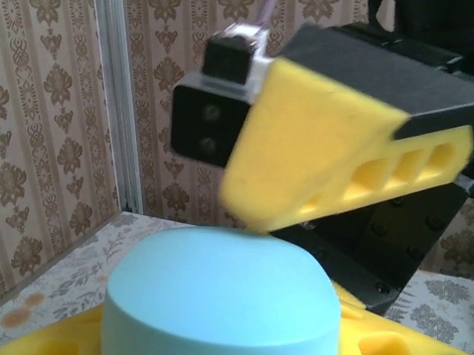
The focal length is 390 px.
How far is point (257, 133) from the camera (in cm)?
8.7
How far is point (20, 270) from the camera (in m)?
0.663
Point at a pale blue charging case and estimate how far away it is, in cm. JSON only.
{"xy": [221, 317], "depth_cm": 5.9}
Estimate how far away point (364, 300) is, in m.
0.145
